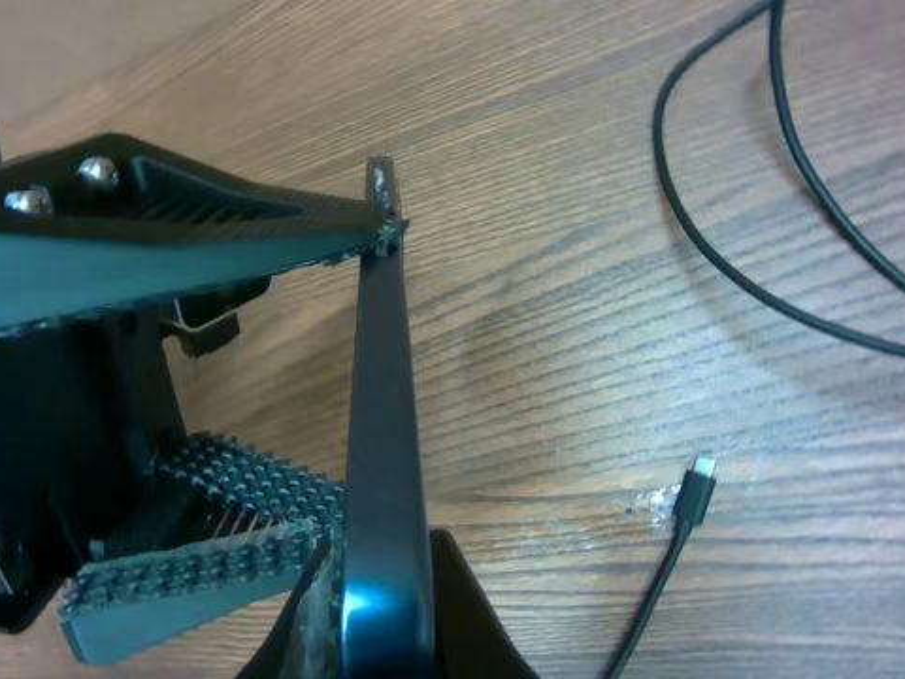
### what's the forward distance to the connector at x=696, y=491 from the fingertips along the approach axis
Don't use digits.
thirteen centimetres

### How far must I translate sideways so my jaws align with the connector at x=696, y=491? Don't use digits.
right twelve centimetres

